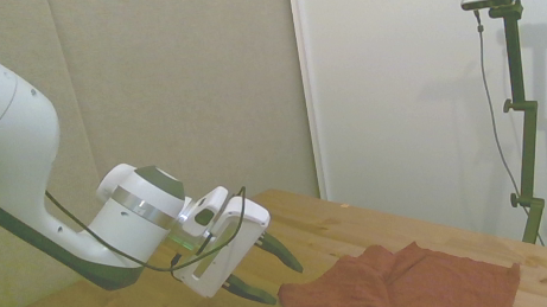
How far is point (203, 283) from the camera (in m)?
0.808
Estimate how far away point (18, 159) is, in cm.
48.8
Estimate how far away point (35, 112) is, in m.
0.492
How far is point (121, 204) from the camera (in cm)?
65.8
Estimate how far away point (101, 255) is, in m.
0.617
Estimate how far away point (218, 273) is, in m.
0.798
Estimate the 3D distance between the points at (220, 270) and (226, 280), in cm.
2.7
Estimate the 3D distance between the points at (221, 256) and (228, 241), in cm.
3.4
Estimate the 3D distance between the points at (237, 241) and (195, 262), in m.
0.089
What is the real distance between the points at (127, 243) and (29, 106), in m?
0.235
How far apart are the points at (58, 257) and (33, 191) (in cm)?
10.7
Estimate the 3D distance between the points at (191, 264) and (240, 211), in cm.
14.4
